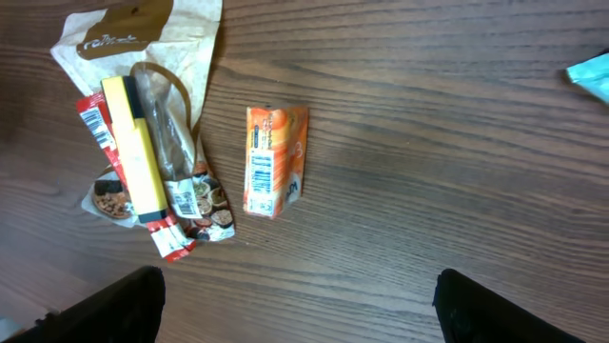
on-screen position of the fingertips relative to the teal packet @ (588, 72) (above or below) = below
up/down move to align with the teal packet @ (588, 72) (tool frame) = 5.1 cm up
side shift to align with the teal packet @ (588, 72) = 14.9 cm right
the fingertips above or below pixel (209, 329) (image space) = above
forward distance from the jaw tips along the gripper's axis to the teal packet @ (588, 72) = 9.5 cm
